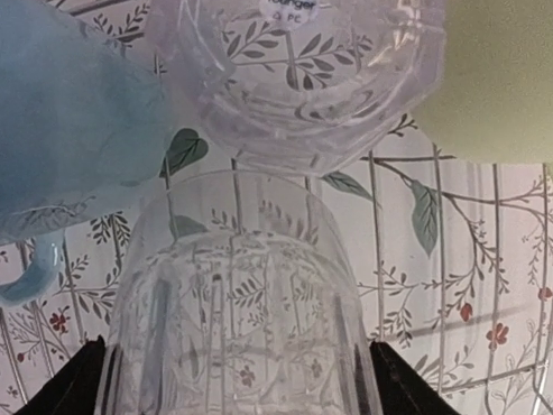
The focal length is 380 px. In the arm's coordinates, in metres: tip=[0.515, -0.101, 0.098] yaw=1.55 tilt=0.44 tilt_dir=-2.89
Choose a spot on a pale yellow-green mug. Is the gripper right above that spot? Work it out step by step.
Pale yellow-green mug: pixel (515, 100)
Where the gripper would land: (262, 269)
Gap right in the picture ≈ 0.072 m
Gap up in the picture ≈ 0.070 m
Picture right, in the arm's axes = (cos(yaw), sin(yaw)) = (cos(1.55), sin(1.55)) = (0.021, 1.000)
Picture up, in the arm's axes = (-sin(yaw), cos(yaw)) = (-1.000, 0.021)
Move = gap right × picture right + gap up × picture up = 0.072 × (0.021, 1.000) + 0.070 × (-1.000, 0.021) = (-0.068, 0.073) m
New position = tip + move = (0.515, -0.101) + (-0.068, 0.073) = (0.447, -0.028) m
Length of the move = √((-0.068)² + 0.073²) = 0.100 m
Lined up (within 0.02 m)? 0.100 ≥ 0.02, so no
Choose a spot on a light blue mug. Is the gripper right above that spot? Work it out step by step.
Light blue mug: pixel (24, 131)
Where the gripper would land: (262, 269)
Gap right in the picture ≈ -0.045 m
Gap up in the picture ≈ 0.061 m
Picture right, in the arm's axes = (cos(yaw), sin(yaw)) = (cos(1.55), sin(1.55)) = (0.021, 1.000)
Picture up, in the arm's axes = (-sin(yaw), cos(yaw)) = (-1.000, 0.021)
Move = gap right × picture right + gap up × picture up = -0.045 × (0.021, 1.000) + 0.061 × (-1.000, 0.021) = (-0.062, -0.044) m
New position = tip + move = (0.515, -0.101) + (-0.062, -0.044) = (0.453, -0.145) m
Length of the move = √((-0.062)² + (-0.044)²) = 0.076 m
Lined up (within 0.02 m)? 0.076 ≥ 0.02, so no
